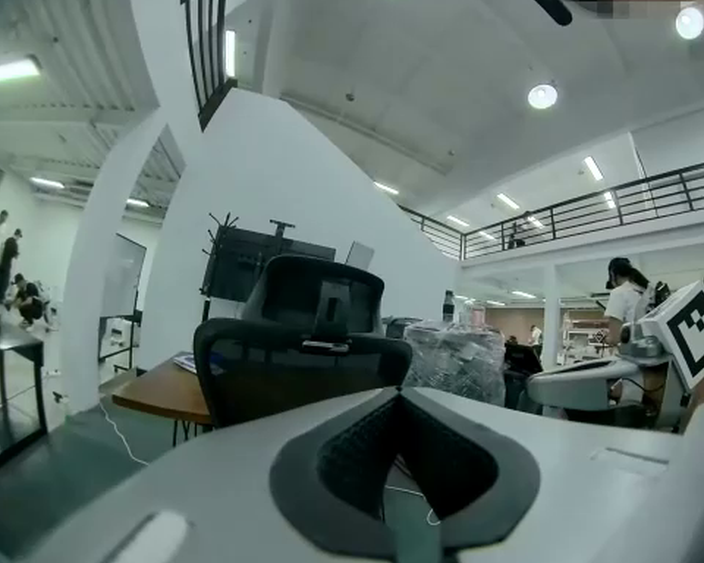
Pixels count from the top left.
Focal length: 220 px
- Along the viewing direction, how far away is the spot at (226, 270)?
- 1.94 m from the camera.
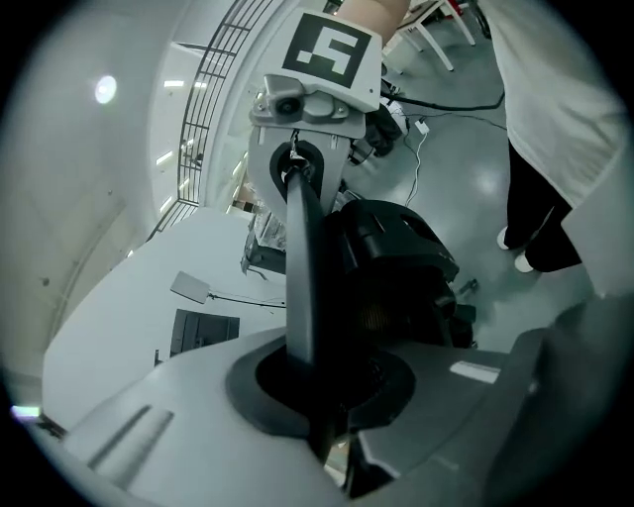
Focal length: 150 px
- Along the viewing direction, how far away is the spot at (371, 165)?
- 1.67 m from the camera.
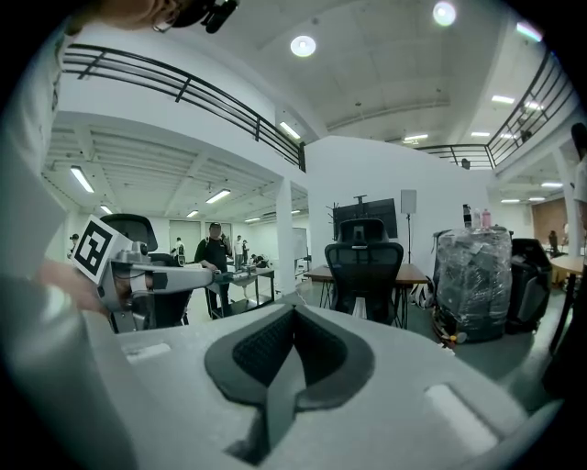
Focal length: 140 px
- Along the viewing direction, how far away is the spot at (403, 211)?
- 1.90 m from the camera.
